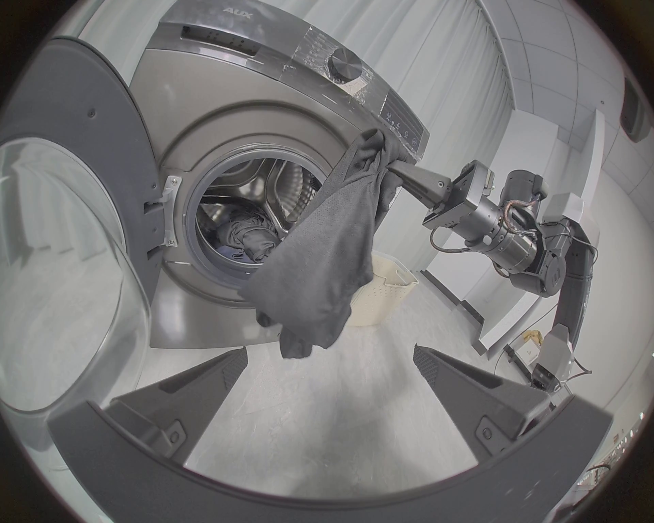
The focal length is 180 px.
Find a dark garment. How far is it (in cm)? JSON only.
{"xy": [248, 229], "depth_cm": 49.1}
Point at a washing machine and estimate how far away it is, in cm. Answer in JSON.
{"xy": [242, 106], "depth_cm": 19.3}
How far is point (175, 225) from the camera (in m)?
0.254
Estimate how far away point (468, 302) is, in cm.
204.2
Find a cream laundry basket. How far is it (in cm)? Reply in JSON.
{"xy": [375, 300], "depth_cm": 84.0}
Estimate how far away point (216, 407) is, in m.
0.059
